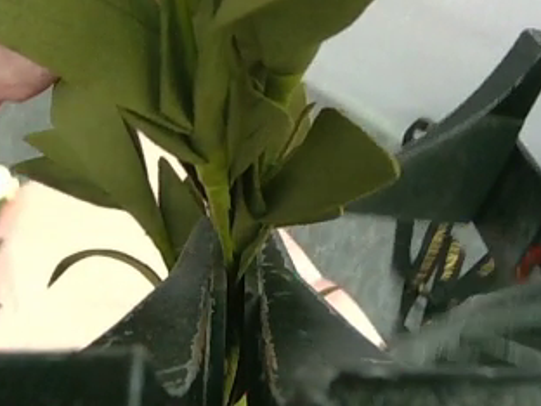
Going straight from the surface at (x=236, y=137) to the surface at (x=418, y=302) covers 64.9 cm.
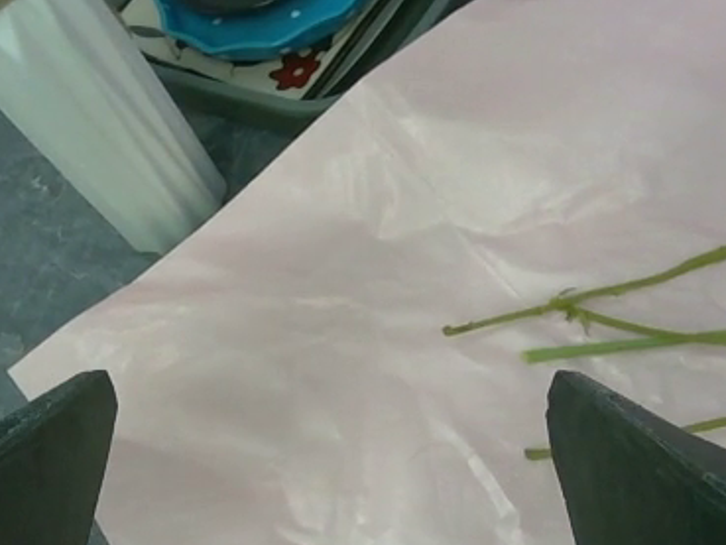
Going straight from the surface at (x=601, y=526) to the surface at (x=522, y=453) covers 30.1 cm.
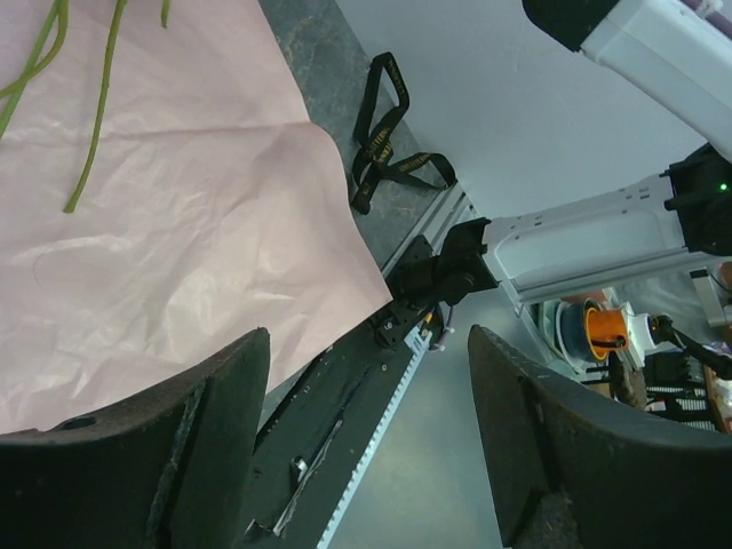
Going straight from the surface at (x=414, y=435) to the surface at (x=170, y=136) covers 44.6 cm.
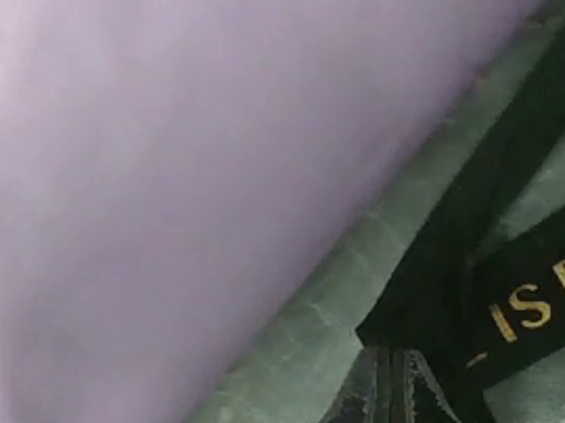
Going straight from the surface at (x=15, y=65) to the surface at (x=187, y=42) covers 2.2 cm.
